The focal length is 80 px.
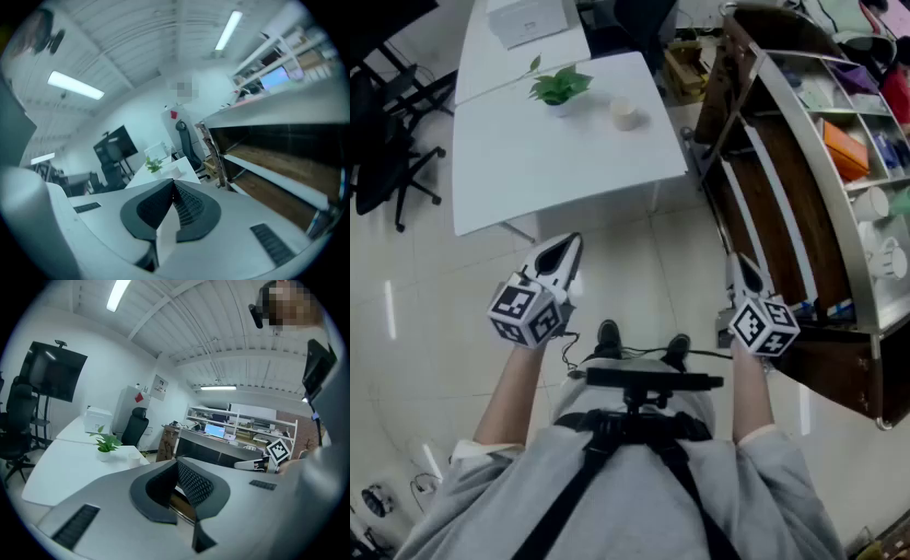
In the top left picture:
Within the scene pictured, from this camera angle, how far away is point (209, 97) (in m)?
1.89

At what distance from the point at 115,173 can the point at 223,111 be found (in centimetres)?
233.8

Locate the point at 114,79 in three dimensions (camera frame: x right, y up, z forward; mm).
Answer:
(-1433, 1435, 1489)

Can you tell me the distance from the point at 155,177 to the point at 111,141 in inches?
62.87

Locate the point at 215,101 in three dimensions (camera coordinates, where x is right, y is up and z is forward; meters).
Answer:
(1.088, 0.982, 1.906)

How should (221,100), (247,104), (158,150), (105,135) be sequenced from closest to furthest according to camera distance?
(247,104) < (158,150) < (105,135) < (221,100)

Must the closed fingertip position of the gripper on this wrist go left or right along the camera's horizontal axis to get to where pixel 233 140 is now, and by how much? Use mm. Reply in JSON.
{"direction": "right", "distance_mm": 500}

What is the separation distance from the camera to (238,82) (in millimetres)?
1947

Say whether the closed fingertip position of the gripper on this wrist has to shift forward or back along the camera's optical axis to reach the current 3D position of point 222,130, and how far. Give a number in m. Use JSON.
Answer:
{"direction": "forward", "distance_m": 0.469}

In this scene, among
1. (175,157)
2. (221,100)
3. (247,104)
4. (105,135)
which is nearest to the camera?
(247,104)

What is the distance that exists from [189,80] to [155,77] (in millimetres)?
941

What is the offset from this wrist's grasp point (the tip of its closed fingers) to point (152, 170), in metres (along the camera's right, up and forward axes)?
(-0.190, -0.258, 0.639)

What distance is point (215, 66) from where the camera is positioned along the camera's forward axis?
6.297 ft

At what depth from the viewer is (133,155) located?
7.179 feet

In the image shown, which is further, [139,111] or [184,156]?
[139,111]

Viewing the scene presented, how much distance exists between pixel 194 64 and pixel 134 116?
2.21 metres

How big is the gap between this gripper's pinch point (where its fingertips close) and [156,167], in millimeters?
706

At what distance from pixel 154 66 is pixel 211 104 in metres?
1.83

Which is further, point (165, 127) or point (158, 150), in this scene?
point (165, 127)

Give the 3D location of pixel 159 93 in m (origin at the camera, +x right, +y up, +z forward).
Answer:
(-0.362, 1.215, 2.031)

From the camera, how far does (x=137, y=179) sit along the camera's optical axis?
3.178ft

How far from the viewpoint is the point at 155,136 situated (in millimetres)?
2142

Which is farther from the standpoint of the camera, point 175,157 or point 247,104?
point 175,157

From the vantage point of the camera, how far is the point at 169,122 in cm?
158.5

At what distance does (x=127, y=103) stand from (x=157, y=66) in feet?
4.36

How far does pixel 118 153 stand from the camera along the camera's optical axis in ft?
5.55

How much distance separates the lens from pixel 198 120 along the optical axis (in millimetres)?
1942
